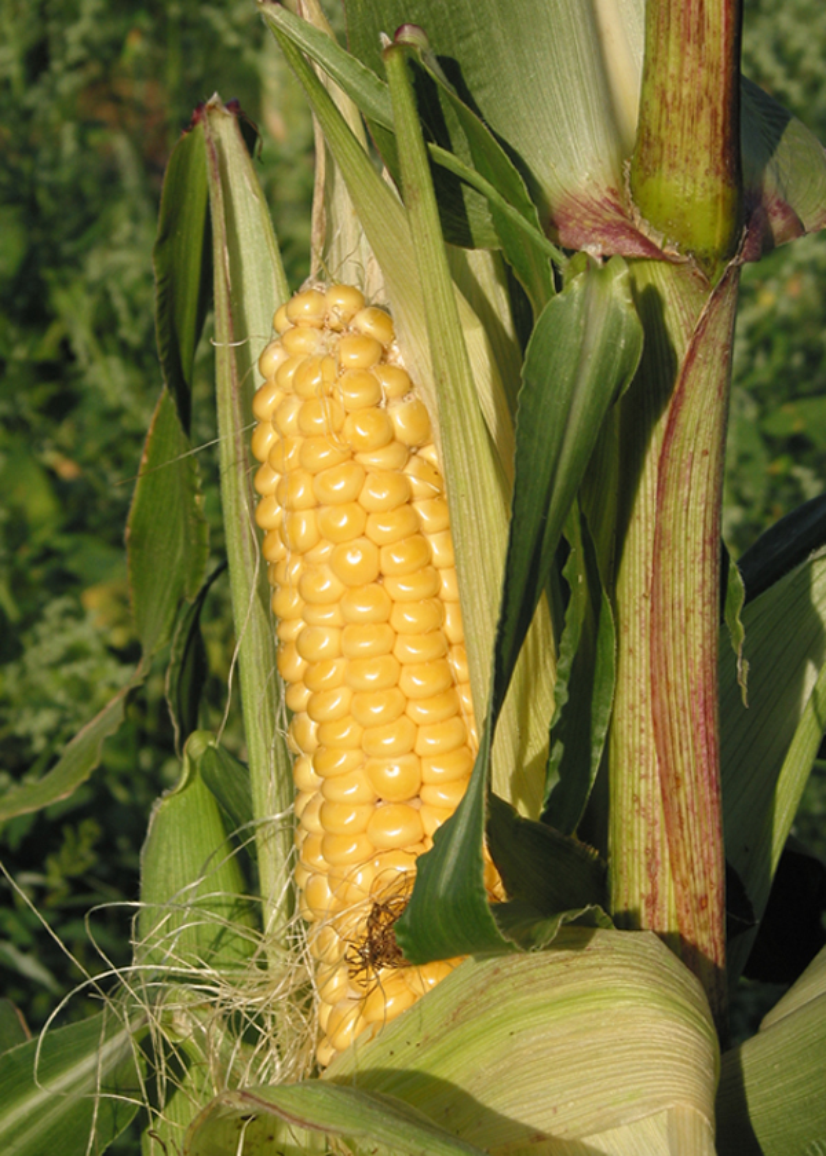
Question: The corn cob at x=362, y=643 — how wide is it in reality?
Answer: About 41 millimetres across.

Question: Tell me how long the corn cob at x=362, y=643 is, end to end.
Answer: It's about 168 millimetres long.

